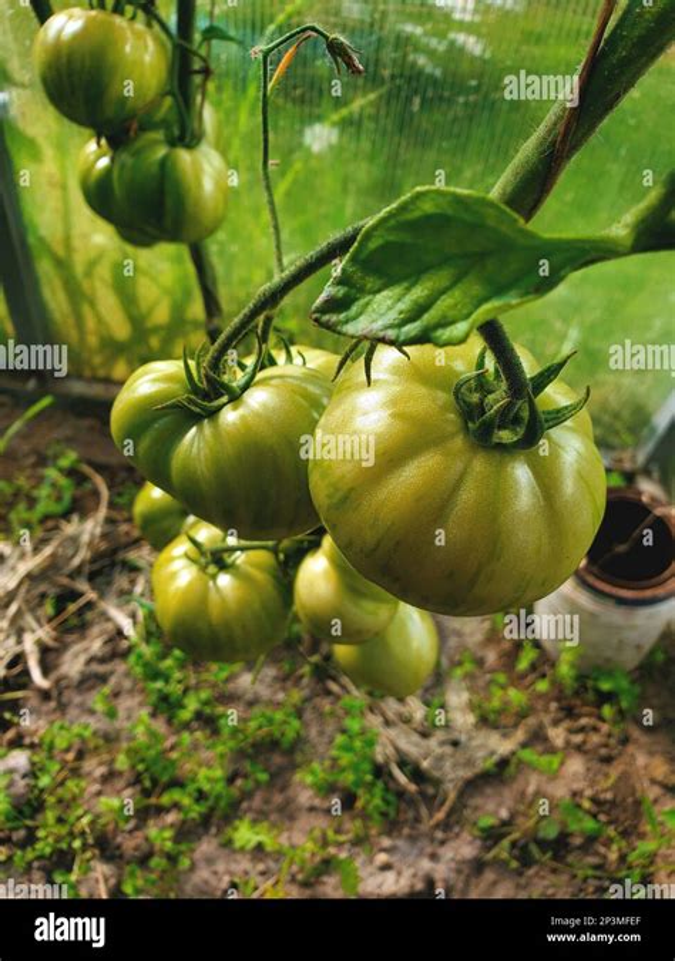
how wide the vine branch located at 281,292 is? Use inches. Answer: 0.3 inches or so.
Does the tomato leaf located at 446,269 stretch wider than 0.8 inches? (Y/N) Answer: Y
Which one is more distant from the lens: the vine branch located at 281,292 or the tomato stem located at 267,165? Answer: The tomato stem is deeper.
